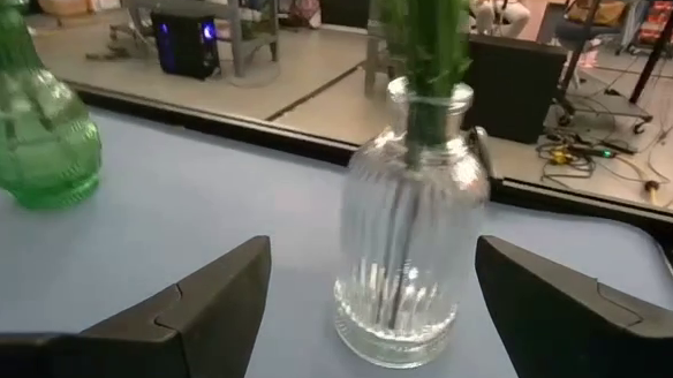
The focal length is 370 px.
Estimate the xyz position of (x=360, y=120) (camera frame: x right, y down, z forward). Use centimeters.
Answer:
(16.4, -46.9, 256.3)

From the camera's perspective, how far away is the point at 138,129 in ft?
1.30

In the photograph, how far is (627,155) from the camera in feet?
7.37

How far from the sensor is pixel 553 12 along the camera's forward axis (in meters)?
2.38

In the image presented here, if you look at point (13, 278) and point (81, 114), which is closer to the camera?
point (13, 278)

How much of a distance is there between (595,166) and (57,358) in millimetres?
2587

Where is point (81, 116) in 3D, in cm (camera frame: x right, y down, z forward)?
(-17.8, -5.0, 26.4)

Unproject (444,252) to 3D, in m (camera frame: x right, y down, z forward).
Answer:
(0.043, 0.025, 0.147)

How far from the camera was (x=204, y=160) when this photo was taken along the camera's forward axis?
13.48 inches

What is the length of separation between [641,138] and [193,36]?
10.743 feet

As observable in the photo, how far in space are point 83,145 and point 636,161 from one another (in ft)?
9.06

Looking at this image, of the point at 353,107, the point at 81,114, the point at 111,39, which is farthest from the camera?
the point at 111,39

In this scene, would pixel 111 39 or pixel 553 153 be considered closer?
pixel 553 153

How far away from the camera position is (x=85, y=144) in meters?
0.26

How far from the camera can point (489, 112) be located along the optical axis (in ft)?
7.62

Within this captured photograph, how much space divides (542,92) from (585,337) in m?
2.47

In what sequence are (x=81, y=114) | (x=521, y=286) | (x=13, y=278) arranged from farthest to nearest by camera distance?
1. (x=81, y=114)
2. (x=13, y=278)
3. (x=521, y=286)

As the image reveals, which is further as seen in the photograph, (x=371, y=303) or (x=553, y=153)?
(x=553, y=153)

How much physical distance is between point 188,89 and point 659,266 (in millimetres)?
3120

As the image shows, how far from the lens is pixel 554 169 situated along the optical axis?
2.07 metres

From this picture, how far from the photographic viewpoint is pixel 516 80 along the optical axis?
217.0 cm

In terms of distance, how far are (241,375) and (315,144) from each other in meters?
0.27

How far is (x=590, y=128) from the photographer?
251.8cm
